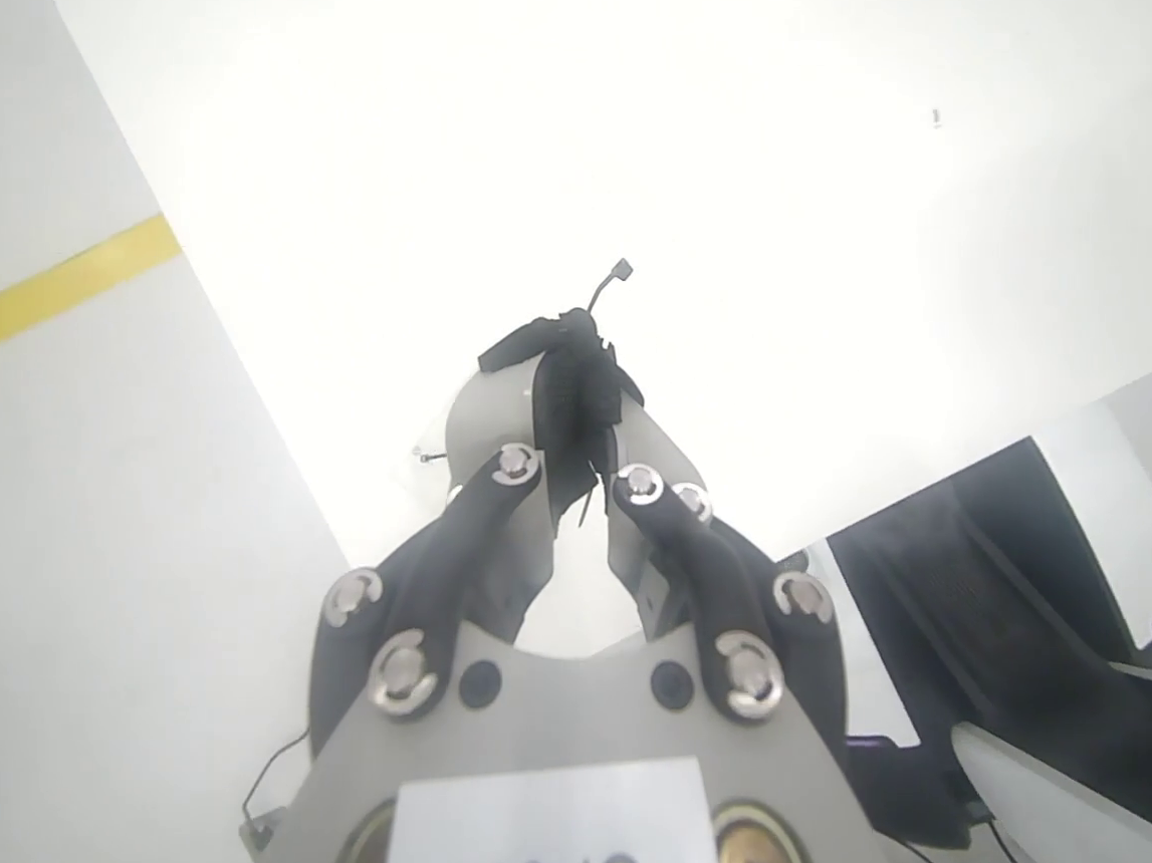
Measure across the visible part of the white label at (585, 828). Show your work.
Real span ≈ 3.7 cm
Edges: (394, 828), (710, 828)
Span in pixels = 710 − 394 = 316 px
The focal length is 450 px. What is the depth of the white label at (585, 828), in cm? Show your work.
Distance from the camera = focal length × real span / span in pixels = 450 × 3.7 / 316 = 5.3 cm
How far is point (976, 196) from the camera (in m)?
0.289
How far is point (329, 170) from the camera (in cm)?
29.9
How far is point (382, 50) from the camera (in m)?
0.297
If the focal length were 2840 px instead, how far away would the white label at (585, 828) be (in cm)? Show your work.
Distance from the camera = focal length × real span / span in pixels = 2840 × 3.7 / 316 = 33.3 cm
